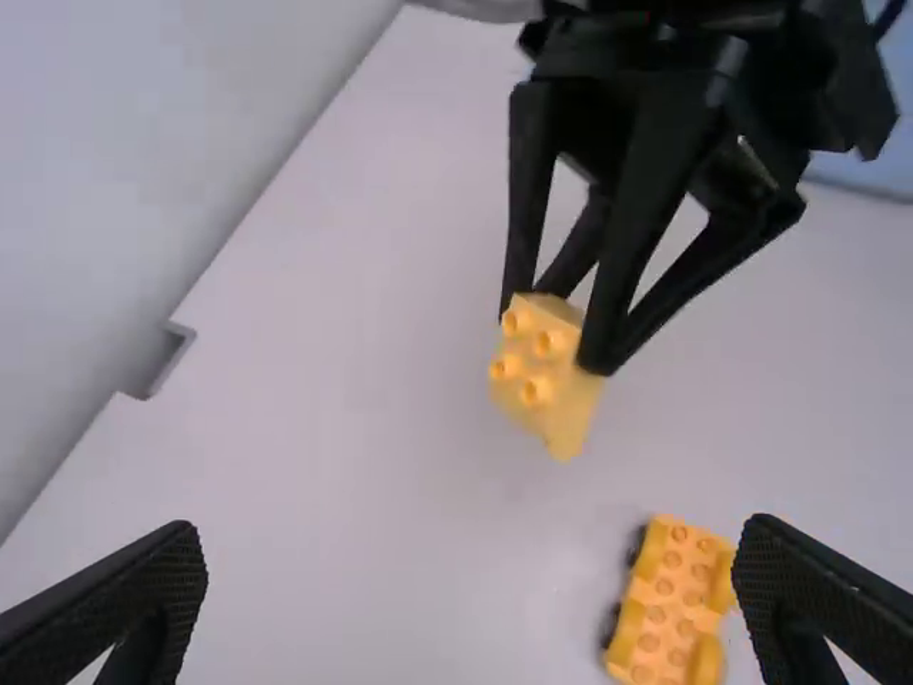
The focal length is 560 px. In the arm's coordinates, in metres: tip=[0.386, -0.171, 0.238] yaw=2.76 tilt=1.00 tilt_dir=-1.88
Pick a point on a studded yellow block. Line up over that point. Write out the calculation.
Studded yellow block: pixel (539, 386)
Where the gripper would land: (522, 639)
Error right in the image ≈ 0.015 m
Error up in the image ≈ 0.057 m
Image right, in the arm's axes = (cos(yaw), sin(yaw)) = (cos(2.76), sin(2.76)) = (-0.928, 0.372)
Image up, in the arm's axes = (-sin(yaw), cos(yaw)) = (-0.372, -0.928)
Move = error right × image right + error up × image up = 0.015 × (-0.928, 0.372) + 0.057 × (-0.372, -0.928) = (-0.035, -0.047) m
Target = tip + move = (0.386, -0.171) + (-0.035, -0.047) = (0.351, -0.218) m
Distance to move = √((-0.035)² + (-0.047)²) = 0.059 m
Lined up already (within 0.02 m)? 0.059 ≥ 0.02, so no
